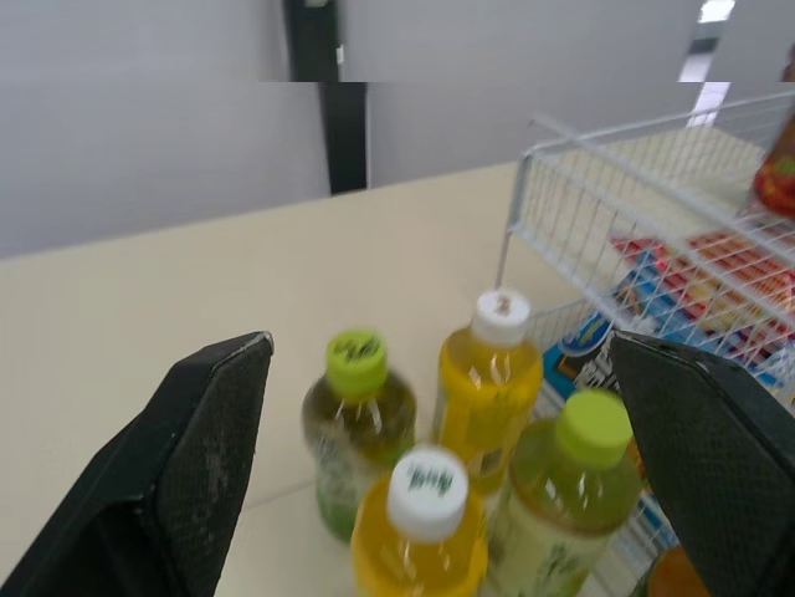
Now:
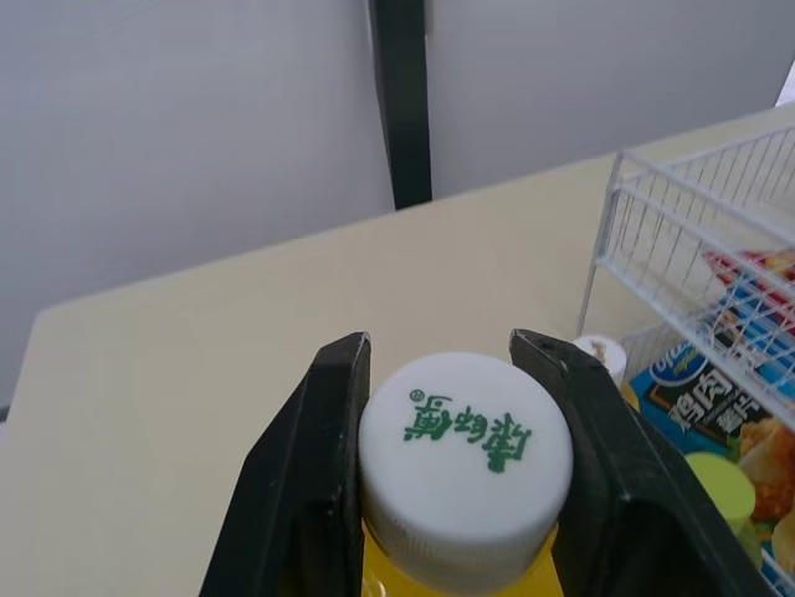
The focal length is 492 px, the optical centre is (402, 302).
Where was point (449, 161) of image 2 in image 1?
[385, 153]
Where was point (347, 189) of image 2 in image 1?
[281, 176]
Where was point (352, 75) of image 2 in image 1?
[288, 59]
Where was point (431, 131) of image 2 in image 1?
[368, 122]
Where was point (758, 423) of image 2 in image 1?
hidden
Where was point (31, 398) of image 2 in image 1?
out of view
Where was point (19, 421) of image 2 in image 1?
out of view
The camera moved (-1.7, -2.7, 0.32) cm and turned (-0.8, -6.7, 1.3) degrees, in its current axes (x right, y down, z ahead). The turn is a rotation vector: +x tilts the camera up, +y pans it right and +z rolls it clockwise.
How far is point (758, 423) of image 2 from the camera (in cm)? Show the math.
Match in image 1: hidden, so can't triangulate
Depth ≈ 29.1 cm
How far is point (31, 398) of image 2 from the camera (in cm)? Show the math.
Match in image 1: out of view, so can't triangulate
Depth ≈ 46.8 cm
